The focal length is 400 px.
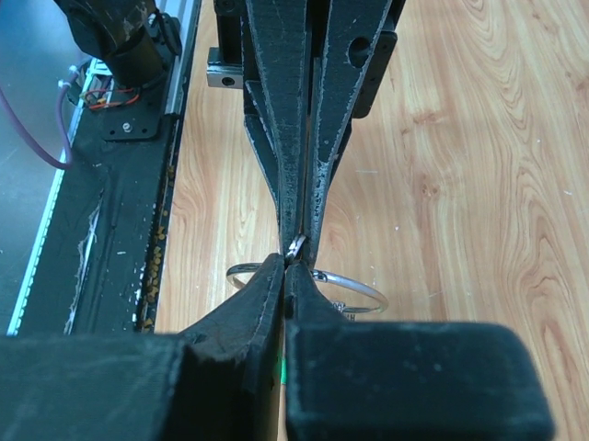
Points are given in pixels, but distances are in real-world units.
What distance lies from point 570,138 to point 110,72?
1.716 ft

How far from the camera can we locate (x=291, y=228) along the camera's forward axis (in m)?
0.145

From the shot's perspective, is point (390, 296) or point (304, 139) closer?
point (304, 139)

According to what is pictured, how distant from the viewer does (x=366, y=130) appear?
0.441 metres

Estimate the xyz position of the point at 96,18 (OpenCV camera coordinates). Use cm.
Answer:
(-18.8, -19.2, 37.5)

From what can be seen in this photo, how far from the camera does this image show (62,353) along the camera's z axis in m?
0.034

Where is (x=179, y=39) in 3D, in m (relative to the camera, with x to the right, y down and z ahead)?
(-0.152, -0.240, 0.523)

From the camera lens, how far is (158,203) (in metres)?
0.435

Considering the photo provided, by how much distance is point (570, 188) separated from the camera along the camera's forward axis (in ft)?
1.266

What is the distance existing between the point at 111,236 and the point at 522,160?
0.440 metres

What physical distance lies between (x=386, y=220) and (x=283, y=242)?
0.874ft

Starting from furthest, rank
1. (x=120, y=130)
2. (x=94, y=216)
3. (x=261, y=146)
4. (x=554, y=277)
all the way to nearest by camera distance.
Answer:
(x=120, y=130)
(x=94, y=216)
(x=554, y=277)
(x=261, y=146)

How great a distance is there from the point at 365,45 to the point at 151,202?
0.357m

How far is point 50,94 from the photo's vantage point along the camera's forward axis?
0.515 metres

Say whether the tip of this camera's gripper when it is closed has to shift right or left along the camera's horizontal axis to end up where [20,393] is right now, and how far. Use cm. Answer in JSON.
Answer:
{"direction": "left", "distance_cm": 1.9}

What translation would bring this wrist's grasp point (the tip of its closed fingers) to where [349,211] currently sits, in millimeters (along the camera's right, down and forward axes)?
(59, -26, 255)

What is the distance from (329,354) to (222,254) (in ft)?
1.237

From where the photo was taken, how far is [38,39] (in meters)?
0.562

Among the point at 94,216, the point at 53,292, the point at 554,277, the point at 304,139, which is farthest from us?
the point at 94,216

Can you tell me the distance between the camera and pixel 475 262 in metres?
0.368

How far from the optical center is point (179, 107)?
0.483 m

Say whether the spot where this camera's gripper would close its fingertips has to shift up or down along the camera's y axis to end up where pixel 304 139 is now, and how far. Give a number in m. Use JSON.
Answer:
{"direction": "up", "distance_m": 0.046}

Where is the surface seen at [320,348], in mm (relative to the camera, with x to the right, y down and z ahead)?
(2, 11, 33)

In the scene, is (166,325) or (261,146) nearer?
(261,146)

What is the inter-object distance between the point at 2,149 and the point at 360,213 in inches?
17.39

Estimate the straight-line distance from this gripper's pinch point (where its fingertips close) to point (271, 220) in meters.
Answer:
0.262

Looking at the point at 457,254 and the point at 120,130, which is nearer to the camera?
the point at 457,254
